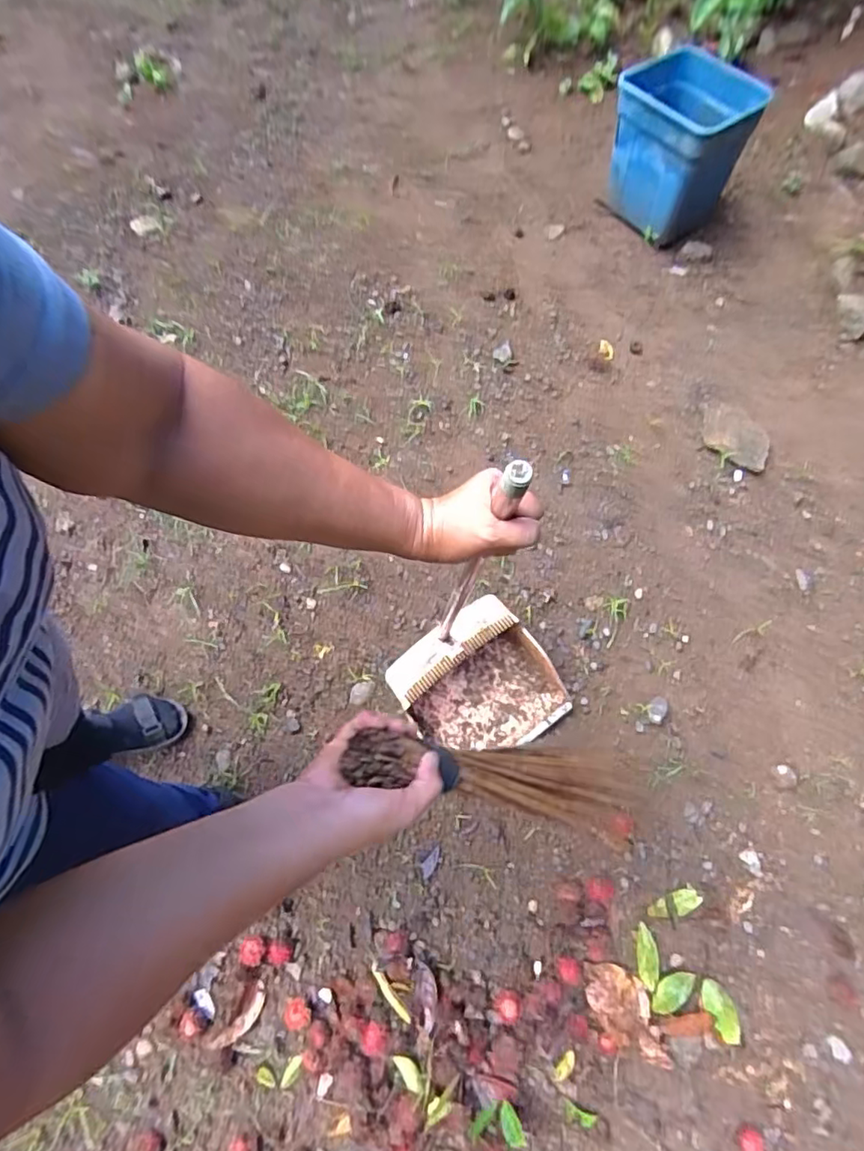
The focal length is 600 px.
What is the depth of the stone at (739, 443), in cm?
133.8
